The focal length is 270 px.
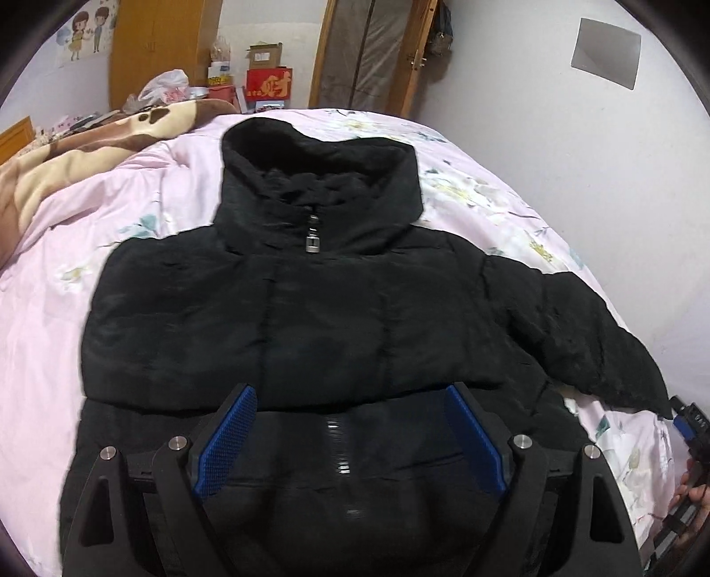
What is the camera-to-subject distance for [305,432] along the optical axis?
0.18m

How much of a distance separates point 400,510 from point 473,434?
0.367ft

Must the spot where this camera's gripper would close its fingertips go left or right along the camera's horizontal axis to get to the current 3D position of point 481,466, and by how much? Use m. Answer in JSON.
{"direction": "right", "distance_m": 0.040}

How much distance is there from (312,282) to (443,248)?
186mm

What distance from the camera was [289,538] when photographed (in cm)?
12.1

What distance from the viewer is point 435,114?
1.83m

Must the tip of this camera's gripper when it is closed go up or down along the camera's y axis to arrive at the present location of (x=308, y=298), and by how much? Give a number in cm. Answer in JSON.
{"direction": "up", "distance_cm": 4.5}

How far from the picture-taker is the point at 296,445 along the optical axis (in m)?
0.17

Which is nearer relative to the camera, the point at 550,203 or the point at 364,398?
the point at 364,398

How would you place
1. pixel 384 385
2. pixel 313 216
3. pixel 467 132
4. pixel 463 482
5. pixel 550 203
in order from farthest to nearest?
pixel 467 132 → pixel 550 203 → pixel 313 216 → pixel 384 385 → pixel 463 482

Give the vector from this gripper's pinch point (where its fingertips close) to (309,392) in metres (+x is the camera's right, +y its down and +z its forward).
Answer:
(-0.031, 0.025, 0.062)

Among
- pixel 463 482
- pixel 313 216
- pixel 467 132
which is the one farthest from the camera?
pixel 467 132

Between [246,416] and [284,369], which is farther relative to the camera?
[284,369]

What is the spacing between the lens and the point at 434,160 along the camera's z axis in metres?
0.58

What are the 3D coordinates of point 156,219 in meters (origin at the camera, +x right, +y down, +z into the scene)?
(-0.290, -0.134, 0.314)

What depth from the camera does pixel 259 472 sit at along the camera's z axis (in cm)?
14.9

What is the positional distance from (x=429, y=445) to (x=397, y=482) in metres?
0.04

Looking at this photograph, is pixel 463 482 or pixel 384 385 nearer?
pixel 463 482

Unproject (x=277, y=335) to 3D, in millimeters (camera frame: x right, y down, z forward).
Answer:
(-58, 19, 206)

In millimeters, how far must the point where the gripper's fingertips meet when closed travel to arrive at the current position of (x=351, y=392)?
72

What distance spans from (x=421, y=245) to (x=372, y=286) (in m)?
0.12

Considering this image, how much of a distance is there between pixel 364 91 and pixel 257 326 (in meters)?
3.06

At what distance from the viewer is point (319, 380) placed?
199mm

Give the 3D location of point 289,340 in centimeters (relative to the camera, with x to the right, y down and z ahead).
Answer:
(-4.9, 2.3, 20.7)

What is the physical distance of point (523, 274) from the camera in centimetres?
30.7

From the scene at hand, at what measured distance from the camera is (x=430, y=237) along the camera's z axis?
34.5cm

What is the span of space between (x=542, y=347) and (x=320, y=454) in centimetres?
25.0
